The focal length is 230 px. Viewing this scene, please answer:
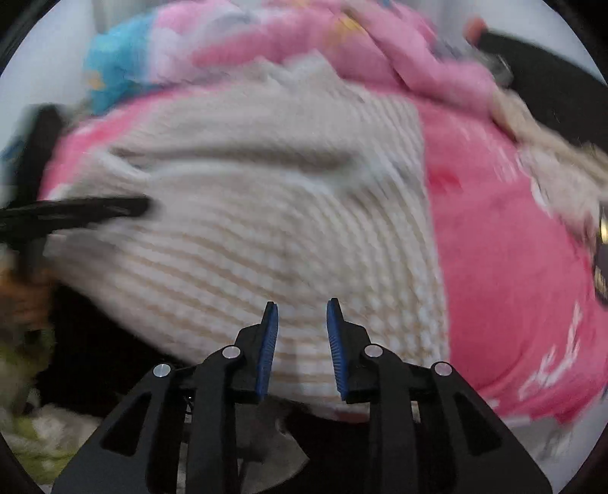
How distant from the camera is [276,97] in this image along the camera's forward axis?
0.255 m

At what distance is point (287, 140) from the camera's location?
18.6 cm

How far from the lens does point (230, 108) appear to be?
0.239 meters

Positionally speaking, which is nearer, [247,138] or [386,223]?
[386,223]

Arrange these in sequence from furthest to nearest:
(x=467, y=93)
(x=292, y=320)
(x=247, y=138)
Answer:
(x=467, y=93), (x=247, y=138), (x=292, y=320)

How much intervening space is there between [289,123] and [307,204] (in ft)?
0.360

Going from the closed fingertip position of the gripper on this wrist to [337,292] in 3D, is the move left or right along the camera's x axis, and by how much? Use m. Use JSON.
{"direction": "right", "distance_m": 0.022}

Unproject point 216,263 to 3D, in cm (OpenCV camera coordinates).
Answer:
(-5.7, 0.8, 15.1)

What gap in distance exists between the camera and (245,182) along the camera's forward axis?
0.616ft

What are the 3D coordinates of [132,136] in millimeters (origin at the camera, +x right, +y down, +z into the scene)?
(-229, -157, 229)

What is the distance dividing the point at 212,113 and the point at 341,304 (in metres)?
0.261

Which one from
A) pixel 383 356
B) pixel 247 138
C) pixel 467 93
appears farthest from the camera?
pixel 467 93

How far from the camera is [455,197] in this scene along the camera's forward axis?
20.0cm

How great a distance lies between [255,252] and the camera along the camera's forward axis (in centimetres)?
15.6

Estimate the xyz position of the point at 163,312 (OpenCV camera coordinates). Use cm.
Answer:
(-9.2, 4.1, 13.3)

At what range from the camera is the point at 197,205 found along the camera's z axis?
17.8cm

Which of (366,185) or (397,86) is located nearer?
(366,185)

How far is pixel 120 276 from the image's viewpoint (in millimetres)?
146

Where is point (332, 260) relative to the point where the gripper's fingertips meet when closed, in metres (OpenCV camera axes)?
(0.020, -0.030, 0.024)

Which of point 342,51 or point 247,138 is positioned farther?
point 342,51

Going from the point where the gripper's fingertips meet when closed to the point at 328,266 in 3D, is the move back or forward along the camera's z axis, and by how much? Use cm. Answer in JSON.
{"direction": "forward", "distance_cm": 2.3}

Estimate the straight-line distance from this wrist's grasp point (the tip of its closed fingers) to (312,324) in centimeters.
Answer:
1.2

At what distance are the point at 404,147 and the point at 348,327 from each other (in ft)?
0.637

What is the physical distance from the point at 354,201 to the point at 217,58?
57.7cm

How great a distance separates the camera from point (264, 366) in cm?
7.7

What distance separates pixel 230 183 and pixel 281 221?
63mm

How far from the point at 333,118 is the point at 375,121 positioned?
0.161ft
